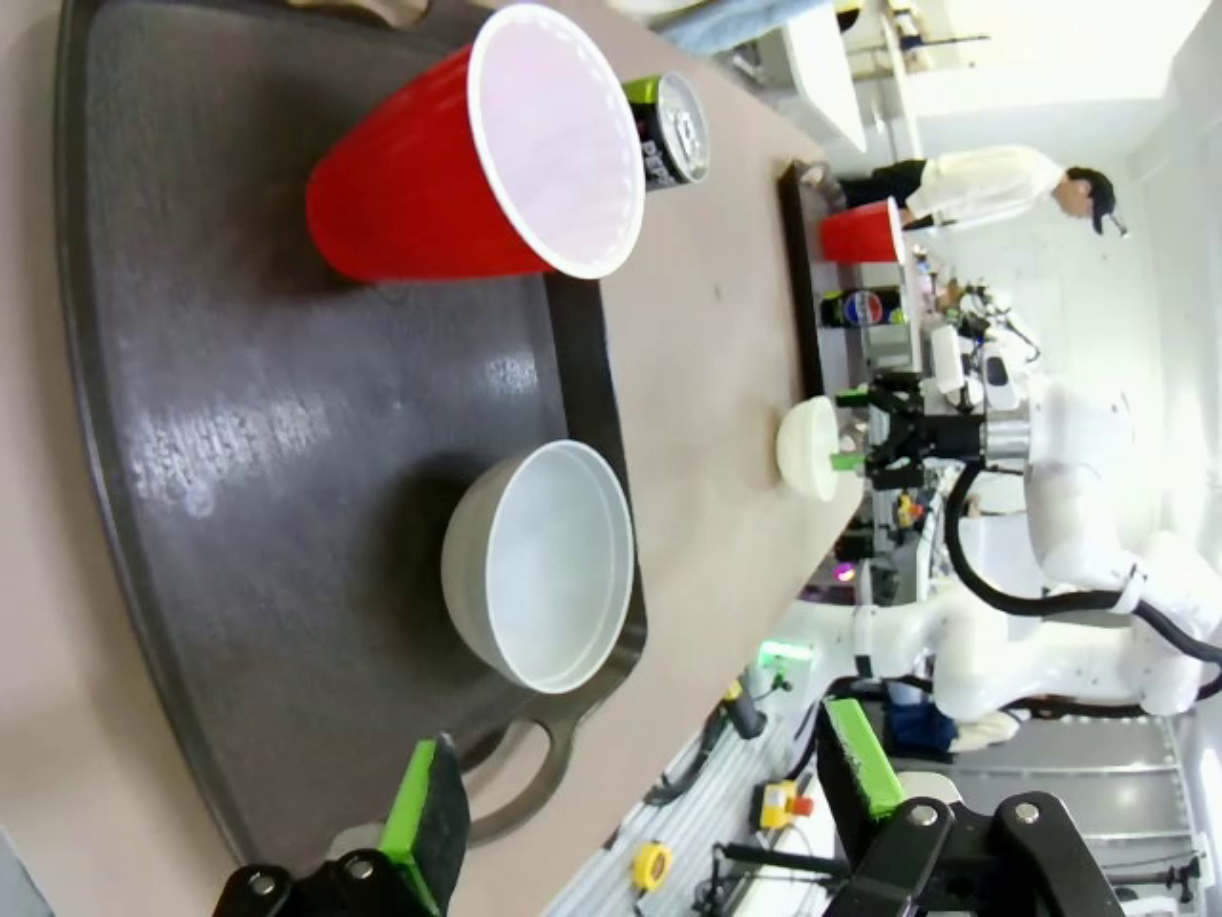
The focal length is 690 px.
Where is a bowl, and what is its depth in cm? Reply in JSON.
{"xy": [537, 554], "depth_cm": 35.2}
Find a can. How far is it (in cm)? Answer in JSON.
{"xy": [673, 125], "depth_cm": 32.8}
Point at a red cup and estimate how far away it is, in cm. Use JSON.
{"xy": [485, 157], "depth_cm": 17.6}
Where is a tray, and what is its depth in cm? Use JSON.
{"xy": [294, 421], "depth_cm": 24.2}
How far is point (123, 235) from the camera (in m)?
0.177
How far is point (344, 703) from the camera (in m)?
0.258
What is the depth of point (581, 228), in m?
0.245
